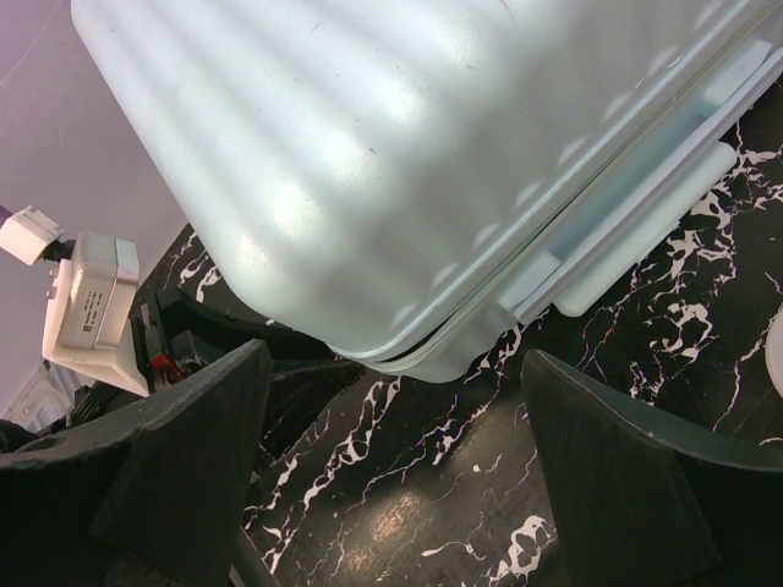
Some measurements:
The luggage — depth?
A) 86.6 cm B) 19.3 cm C) 9.1 cm D) 40.9 cm
Answer: B
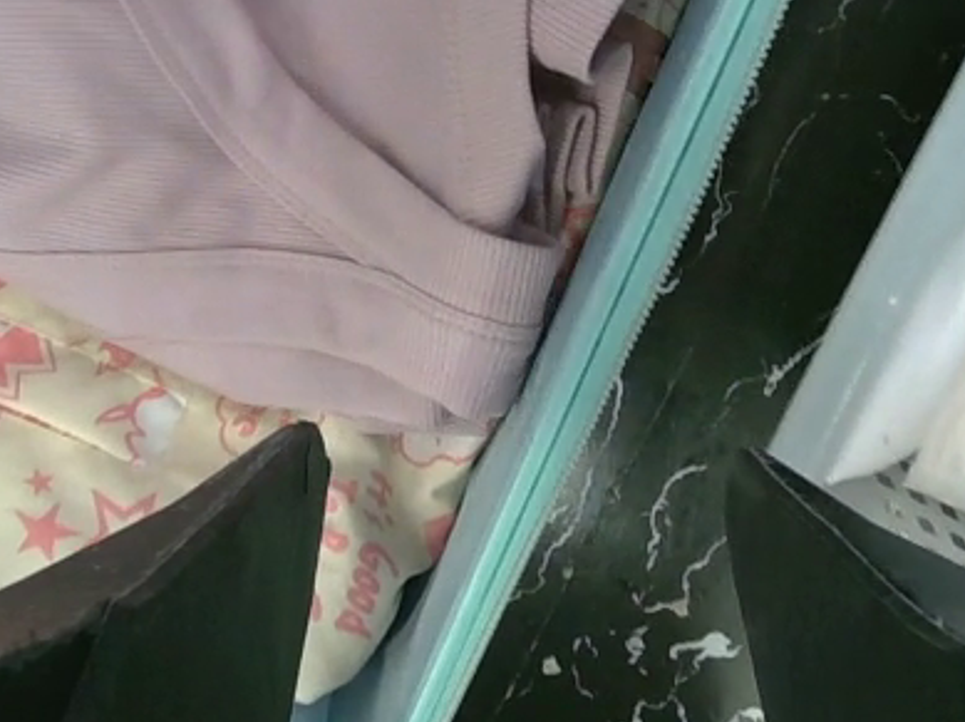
The pink garment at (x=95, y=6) — depth?
A) 22.6 cm B) 39.6 cm
Answer: A
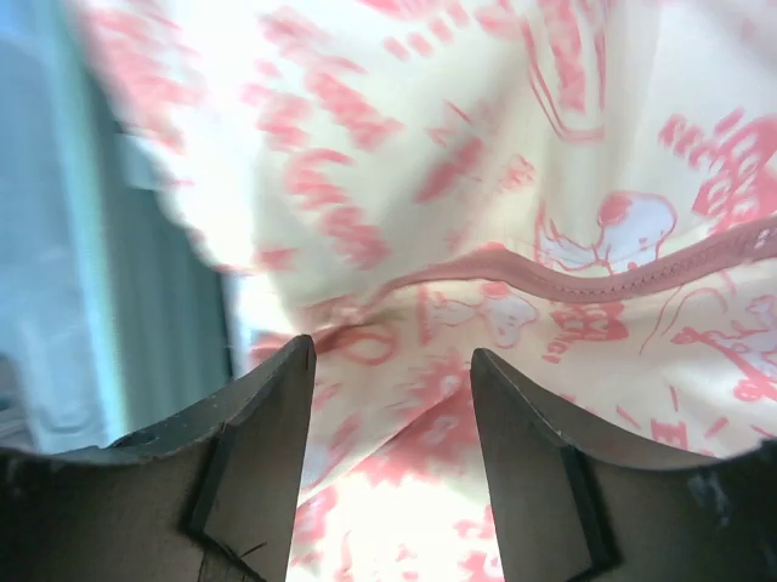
The pink garment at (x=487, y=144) — depth?
A) 15.1 cm B) 10.0 cm
Answer: A
